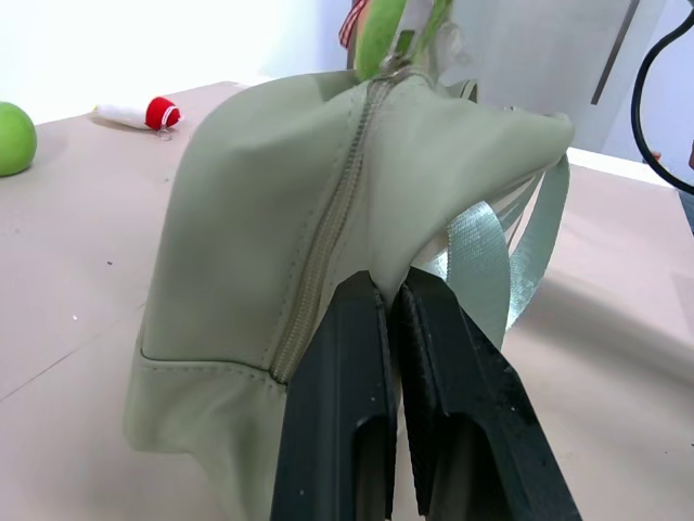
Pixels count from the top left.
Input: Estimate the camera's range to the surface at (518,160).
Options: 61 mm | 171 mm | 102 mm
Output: 102 mm
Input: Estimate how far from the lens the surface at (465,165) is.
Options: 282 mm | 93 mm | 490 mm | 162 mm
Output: 93 mm
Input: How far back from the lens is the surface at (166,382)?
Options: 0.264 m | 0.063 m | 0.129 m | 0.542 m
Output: 0.129 m
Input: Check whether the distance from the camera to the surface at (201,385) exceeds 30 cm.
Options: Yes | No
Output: No
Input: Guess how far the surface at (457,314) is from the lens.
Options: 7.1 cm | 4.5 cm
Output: 7.1 cm
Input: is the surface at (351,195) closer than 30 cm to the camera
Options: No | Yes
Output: Yes
